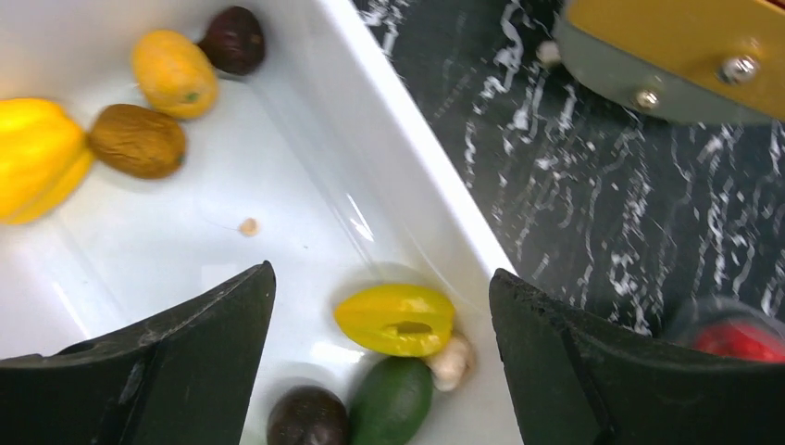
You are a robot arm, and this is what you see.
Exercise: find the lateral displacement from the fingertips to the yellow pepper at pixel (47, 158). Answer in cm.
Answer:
23.2cm left, approximately.
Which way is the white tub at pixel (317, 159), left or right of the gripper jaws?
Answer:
From what I can see, left.
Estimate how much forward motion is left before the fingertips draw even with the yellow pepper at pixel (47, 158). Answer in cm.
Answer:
12.8cm from the fingertips.
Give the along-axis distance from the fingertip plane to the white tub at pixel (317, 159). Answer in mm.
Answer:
Still 187mm.
